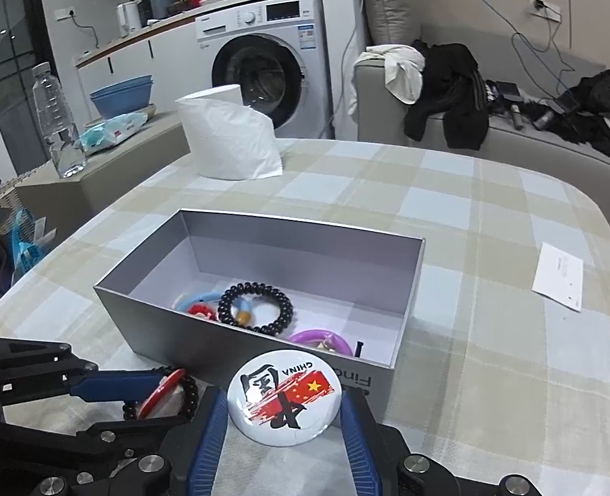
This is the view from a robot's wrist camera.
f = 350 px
- the washing machine at column 265, row 63 distance to camera (centimeters): 139.7
- the white paper bag at column 228, row 136 to the point at column 181, row 216 dist (centimeters): 22.5
- depth margin the white paper bag at column 228, row 136 over the grey open box at column 141, row 305 (centimeters): 27.2
- more distant of the point at column 478, row 451 / the point at column 474, row 84: point at column 474, row 84
